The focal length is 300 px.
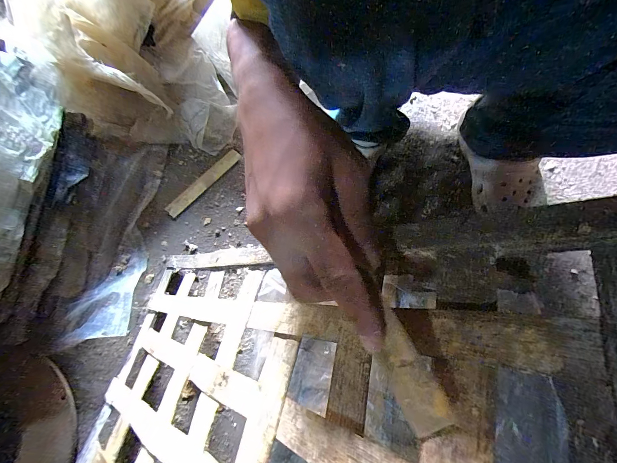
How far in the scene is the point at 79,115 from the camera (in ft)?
1.503

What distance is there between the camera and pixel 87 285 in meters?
0.465

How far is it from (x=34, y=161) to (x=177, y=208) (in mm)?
197

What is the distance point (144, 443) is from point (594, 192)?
757mm

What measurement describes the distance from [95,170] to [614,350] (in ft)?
2.010

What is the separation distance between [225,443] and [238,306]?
0.116m

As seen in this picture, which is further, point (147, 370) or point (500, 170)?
point (500, 170)

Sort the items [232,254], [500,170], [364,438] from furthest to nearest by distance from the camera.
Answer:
1. [500,170]
2. [232,254]
3. [364,438]

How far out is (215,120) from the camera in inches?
20.49

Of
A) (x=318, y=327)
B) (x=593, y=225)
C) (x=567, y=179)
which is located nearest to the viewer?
(x=593, y=225)

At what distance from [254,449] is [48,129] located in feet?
1.524

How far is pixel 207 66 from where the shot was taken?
0.504 m

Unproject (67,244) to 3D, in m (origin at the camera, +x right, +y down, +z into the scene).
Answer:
(-0.355, 0.019, 0.440)

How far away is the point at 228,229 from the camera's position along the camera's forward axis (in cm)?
52.0

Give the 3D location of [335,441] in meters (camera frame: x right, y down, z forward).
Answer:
(0.016, 0.123, 0.175)

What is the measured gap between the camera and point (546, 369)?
0.424 ft

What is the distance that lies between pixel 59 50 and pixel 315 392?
21.39 inches

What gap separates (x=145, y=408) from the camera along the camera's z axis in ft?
1.107

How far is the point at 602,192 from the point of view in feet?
1.702

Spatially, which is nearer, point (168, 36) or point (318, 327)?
point (318, 327)

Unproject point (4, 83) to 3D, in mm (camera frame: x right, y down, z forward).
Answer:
(-329, -160, 323)

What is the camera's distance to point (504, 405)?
0.435 ft

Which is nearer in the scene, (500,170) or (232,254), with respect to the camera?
(232,254)
